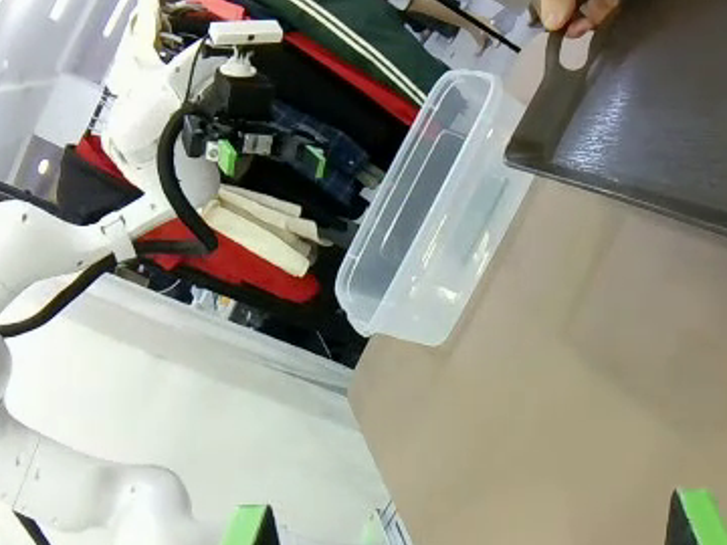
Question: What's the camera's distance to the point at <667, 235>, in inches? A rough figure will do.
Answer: The camera is 22in from the point at <667, 235>.

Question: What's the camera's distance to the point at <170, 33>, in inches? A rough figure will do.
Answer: The camera is 73in from the point at <170, 33>.

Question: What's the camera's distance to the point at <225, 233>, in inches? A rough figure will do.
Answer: The camera is 80in from the point at <225, 233>.

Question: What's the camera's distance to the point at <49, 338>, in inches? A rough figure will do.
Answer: The camera is 75in from the point at <49, 338>.

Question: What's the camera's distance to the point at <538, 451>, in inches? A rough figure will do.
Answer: The camera is 24in from the point at <538, 451>.

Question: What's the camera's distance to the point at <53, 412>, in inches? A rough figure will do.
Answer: The camera is 75in from the point at <53, 412>.

